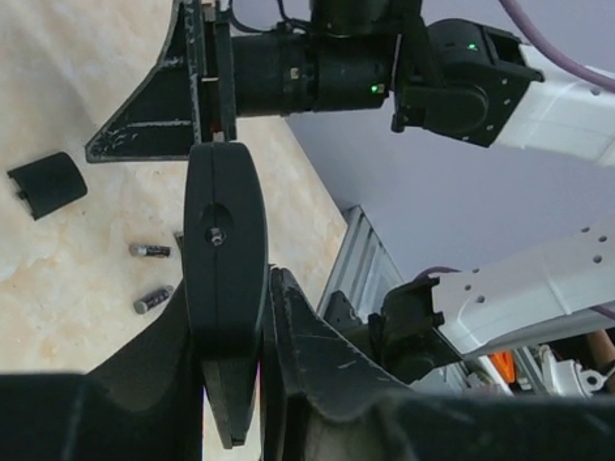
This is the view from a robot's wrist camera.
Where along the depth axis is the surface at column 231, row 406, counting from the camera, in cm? 11.1 cm
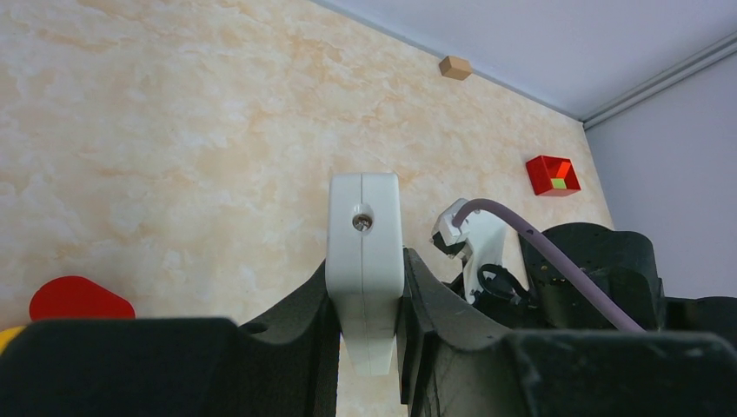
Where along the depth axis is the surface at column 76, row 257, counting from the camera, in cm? 28.9 cm
